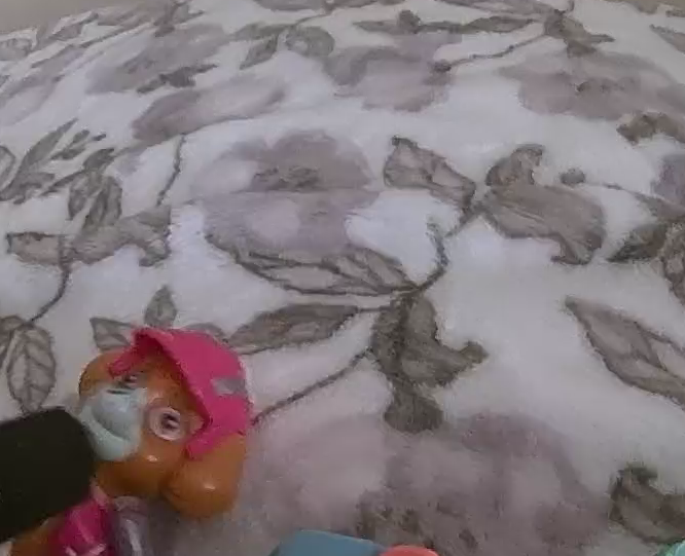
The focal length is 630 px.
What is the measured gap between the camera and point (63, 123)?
0.939ft

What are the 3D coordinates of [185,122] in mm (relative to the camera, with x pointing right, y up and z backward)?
(-63, 68, -256)

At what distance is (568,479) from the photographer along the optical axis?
0.131 metres

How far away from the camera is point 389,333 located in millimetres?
165

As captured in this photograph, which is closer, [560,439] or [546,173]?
[560,439]

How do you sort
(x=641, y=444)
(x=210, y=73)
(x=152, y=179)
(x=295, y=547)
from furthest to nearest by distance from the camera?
(x=210, y=73), (x=152, y=179), (x=641, y=444), (x=295, y=547)

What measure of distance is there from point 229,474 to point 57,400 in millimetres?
74

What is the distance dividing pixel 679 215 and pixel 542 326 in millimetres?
59

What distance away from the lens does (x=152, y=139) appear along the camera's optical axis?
0.254 meters

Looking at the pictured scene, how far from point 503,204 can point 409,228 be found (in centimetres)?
3.0

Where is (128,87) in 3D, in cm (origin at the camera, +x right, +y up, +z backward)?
(-10.2, 10.0, -29.4)

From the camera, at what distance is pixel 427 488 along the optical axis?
0.444ft

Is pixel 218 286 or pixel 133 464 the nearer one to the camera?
pixel 133 464

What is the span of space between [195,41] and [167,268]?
169 millimetres

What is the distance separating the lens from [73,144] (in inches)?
10.61

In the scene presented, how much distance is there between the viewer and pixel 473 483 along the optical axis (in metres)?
0.134

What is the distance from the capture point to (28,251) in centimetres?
22.0

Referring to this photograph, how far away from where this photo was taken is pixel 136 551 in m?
0.118

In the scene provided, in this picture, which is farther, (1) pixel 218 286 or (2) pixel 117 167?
(2) pixel 117 167

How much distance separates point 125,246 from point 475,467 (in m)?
0.136

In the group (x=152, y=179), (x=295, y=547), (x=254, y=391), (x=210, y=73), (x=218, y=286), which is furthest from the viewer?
(x=210, y=73)

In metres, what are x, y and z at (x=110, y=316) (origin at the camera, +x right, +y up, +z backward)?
(-0.072, -0.009, -0.189)

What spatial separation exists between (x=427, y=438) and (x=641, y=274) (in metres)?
0.077
